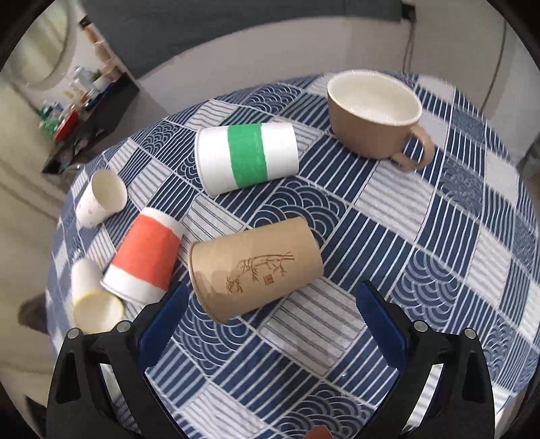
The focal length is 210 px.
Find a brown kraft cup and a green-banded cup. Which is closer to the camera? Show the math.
Brown kraft cup: pixel (253, 267), depth: about 13.3 cm
Green-banded cup: pixel (246, 157), depth: about 17.6 cm
Compare the depths: 13.3 < 17.6
Closer to the camera: brown kraft cup
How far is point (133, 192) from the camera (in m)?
0.280
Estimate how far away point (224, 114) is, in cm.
29.4
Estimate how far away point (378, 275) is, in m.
0.163
